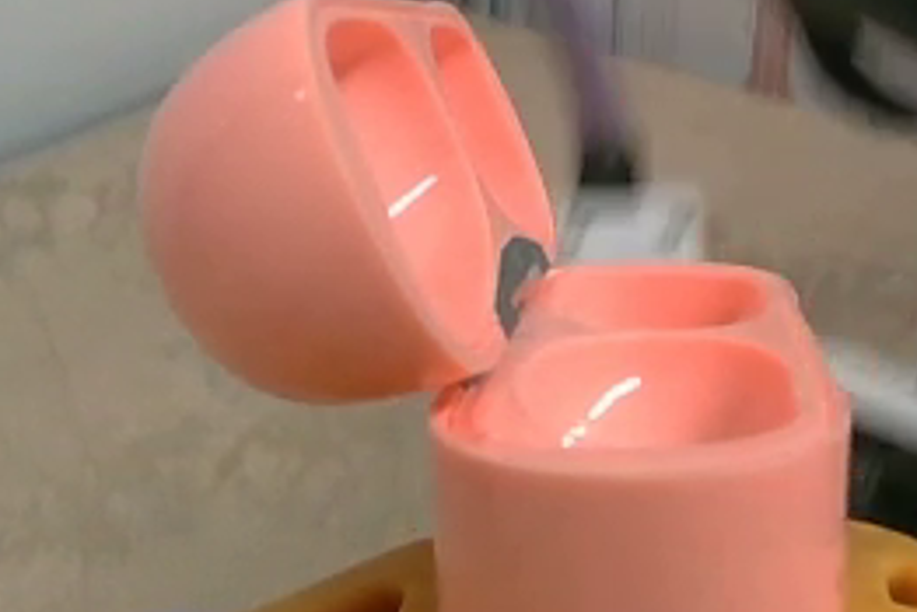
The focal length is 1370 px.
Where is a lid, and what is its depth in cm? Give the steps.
Position in the image: (348, 218)
Edge pixels: (264, 16), (417, 388)
Size in pixels = sqrt((417 - 264)^2 + (388 - 16)^2) = 402 px
Real size ≈ 1.9 cm
Depth = focal length * real size / size in pixels = 1370 * 1.9 / 402 = 6.5 cm
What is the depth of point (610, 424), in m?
0.066
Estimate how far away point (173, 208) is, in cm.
6.4
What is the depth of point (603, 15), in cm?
94.7
